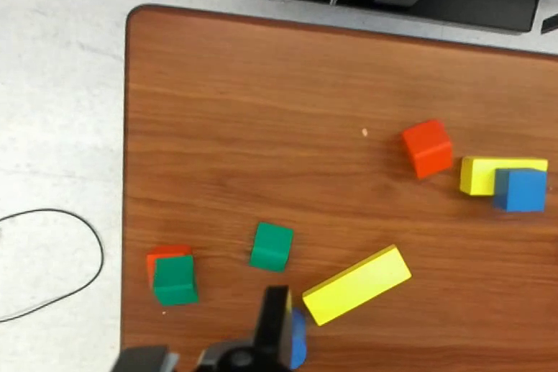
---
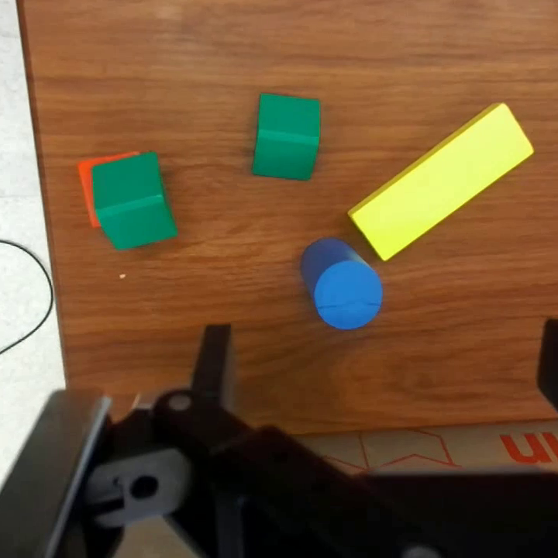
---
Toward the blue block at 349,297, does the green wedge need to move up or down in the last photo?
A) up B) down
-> B)
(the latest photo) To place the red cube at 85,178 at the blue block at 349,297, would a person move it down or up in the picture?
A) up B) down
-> B)
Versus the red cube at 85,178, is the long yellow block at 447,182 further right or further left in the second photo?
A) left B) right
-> B)
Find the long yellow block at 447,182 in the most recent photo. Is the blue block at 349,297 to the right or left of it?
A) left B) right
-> A)
